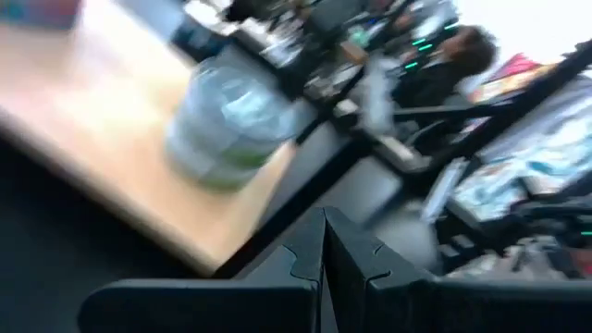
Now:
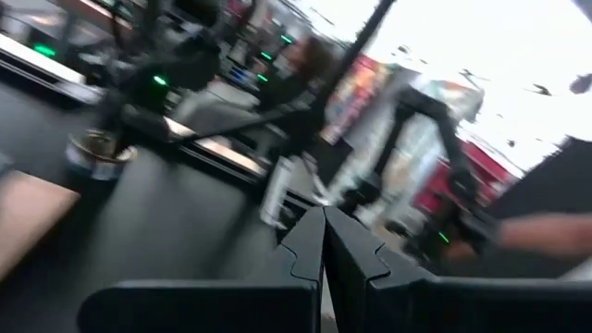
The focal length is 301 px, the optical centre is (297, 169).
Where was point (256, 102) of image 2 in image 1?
[395, 89]
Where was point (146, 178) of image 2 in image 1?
[328, 148]
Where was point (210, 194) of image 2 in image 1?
[377, 177]
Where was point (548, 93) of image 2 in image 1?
out of view
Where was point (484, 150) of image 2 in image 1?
out of view
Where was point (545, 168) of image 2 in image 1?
out of view
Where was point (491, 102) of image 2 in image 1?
out of view
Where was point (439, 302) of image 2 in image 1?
on the gripper
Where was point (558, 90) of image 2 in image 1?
out of view
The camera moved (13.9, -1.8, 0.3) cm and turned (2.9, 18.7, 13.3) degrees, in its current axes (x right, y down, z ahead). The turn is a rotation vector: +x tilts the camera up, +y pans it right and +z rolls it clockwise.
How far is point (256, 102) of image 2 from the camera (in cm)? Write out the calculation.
Same point in image 1: (395, 89)
Lens distortion: small
With the camera's turn undone = (395, 89) rotated by (-2.9, -18.7, -13.3) degrees = (276, 100)
Disparity in x = 276 - 256 = 20 px
Pixels from centre = 276 - 297 = -21 px
Depth = (focal length * move right - pixels from centre * move ahead) / disparity = (301 * 13.9 - (-21) * 0.3) / 20 = (4183.9 - (-6.3)) / 20 = 4190.2 / 20 = 209.5 cm
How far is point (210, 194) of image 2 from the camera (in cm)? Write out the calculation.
Same point in image 1: (377, 177)
Lens distortion: small
With the camera's turn undone = (377, 177) rotated by (-2.9, -18.7, -13.3) degrees = (279, 185)
Disparity in x = 279 - 210 = 69 px
Pixels from centre = 279 - 297 = -18 px
Depth = (focal length * move right - pixels from centre * move ahead) / disparity = (301 * 13.9 - (-18) * 0.3) / 69 = (4183.9 - (-5.4)) / 69 = 4189.3 / 69 = 60.7 cm
